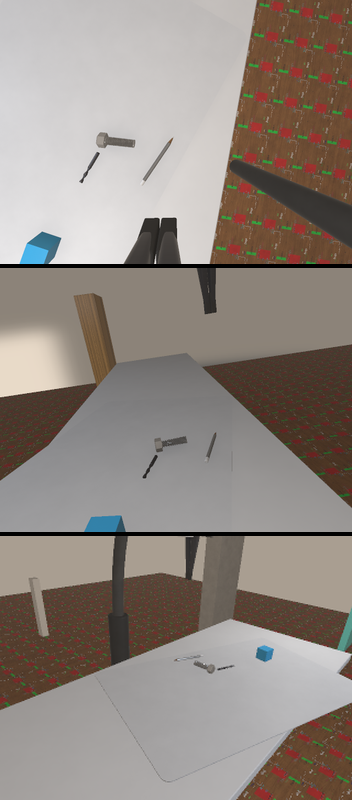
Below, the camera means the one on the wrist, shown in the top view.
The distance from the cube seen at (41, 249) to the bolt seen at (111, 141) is 217 mm.
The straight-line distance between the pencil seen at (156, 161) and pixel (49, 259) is 260 mm.
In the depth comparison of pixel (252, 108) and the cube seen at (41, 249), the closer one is the cube seen at (41, 249).
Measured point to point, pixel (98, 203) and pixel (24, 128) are 201 mm apart.
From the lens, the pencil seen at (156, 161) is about 362 mm away.
